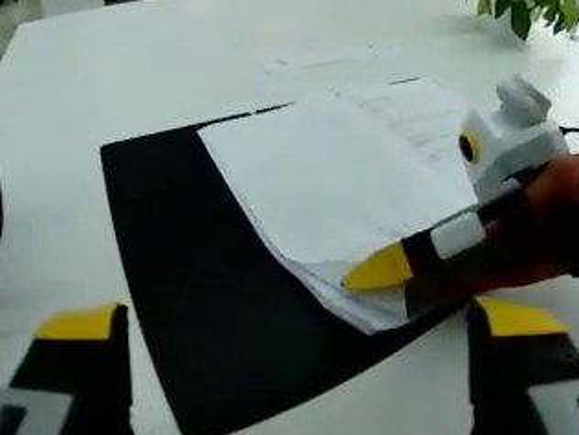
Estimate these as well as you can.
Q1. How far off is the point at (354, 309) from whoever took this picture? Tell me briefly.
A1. 10.4 in or so.

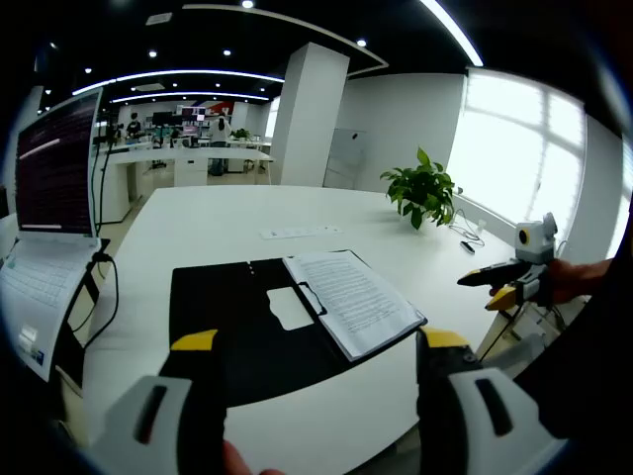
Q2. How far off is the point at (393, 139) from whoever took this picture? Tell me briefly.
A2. 106.3 in or so.

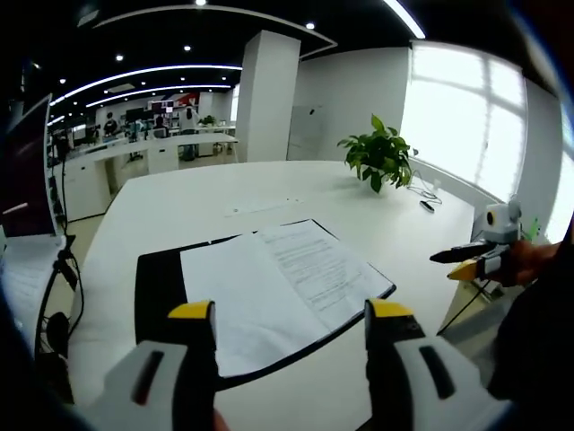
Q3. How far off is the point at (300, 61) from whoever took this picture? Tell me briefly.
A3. 120.6 in or so.

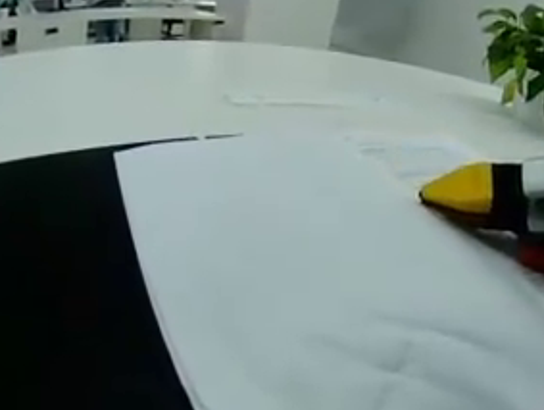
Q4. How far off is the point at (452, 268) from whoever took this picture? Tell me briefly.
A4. 8.1 in or so.

